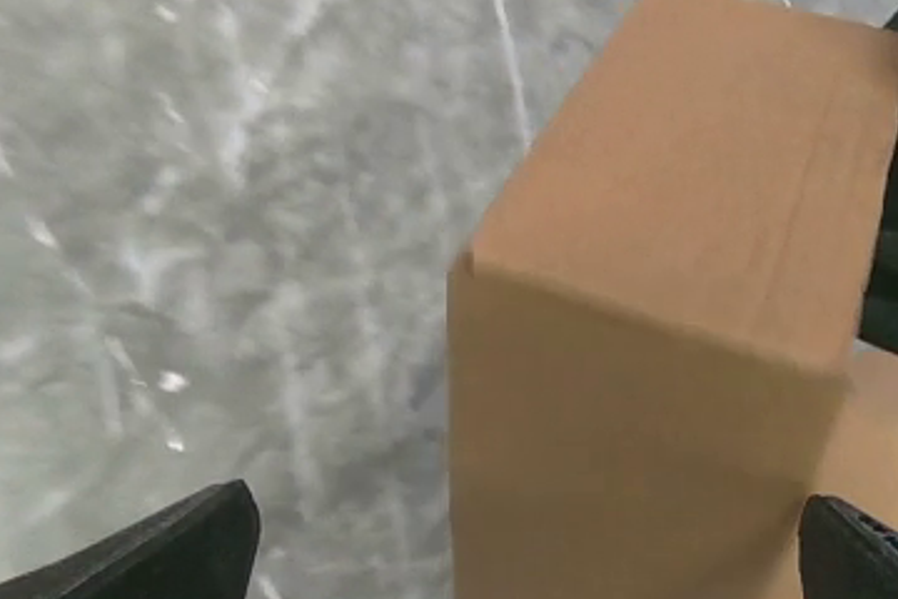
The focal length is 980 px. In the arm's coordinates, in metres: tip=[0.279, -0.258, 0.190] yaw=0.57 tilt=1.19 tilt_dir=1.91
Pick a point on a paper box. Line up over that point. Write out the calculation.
Paper box: at (659, 385)
Where the gripper would land: (257, 578)
Error right in the picture ≈ 0.014 m
Error up in the picture ≈ 0.018 m
Picture right, in the arm's axes = (cos(yaw), sin(yaw)) = (cos(0.57), sin(0.57)) = (0.842, 0.540)
Picture up, in the arm's axes = (-sin(yaw), cos(yaw)) = (-0.540, 0.842)
Move = error right × picture right + error up × picture up = 0.014 × (0.842, 0.540) + 0.018 × (-0.540, 0.842) = (0.002, 0.023) m
Target = tip + move = (0.279, -0.258) + (0.002, 0.023) = (0.281, -0.235) m
Length of the move = √(0.002² + 0.023²) = 0.023 m
Lined up before moving (within 0.02 m)? 0.023 ≥ 0.02, so no
